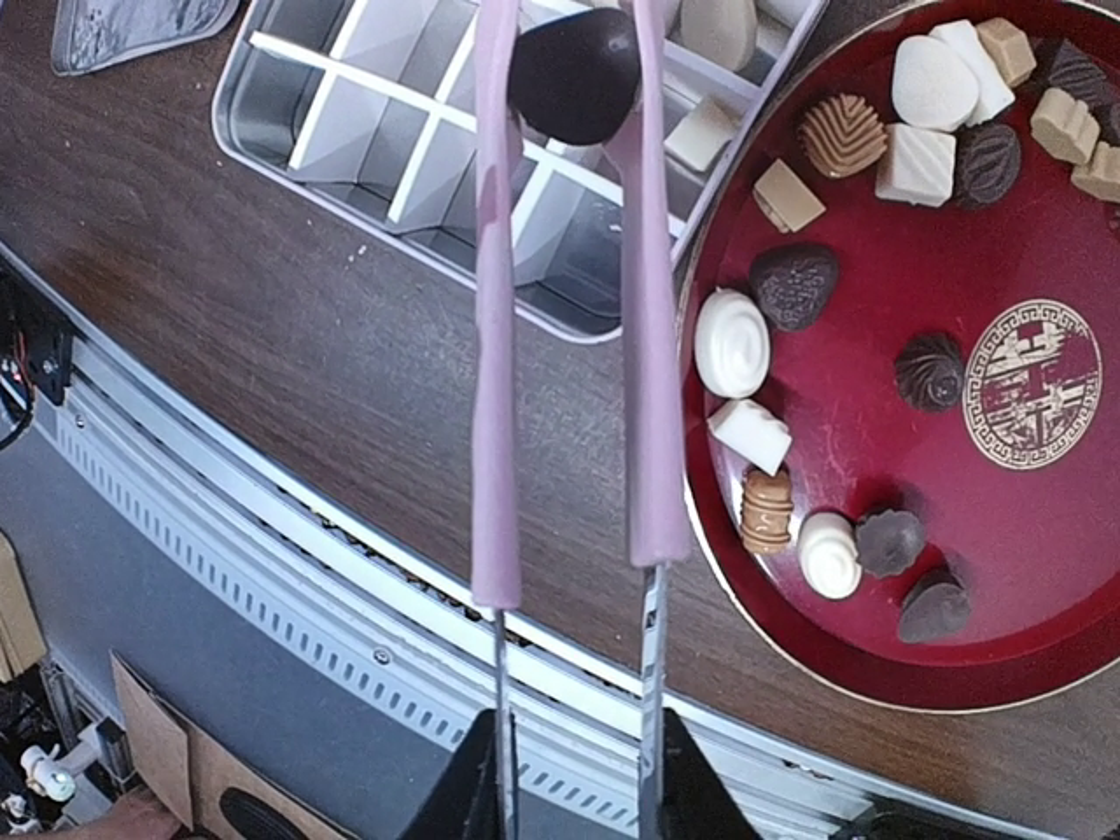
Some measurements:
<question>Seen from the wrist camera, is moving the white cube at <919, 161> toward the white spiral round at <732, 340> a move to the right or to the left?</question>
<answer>Left</answer>
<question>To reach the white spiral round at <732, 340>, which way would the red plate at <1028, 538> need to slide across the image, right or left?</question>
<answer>Left</answer>
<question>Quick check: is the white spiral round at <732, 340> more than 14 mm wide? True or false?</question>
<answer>True</answer>
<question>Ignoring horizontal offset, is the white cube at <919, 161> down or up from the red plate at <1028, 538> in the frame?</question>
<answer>Up</answer>
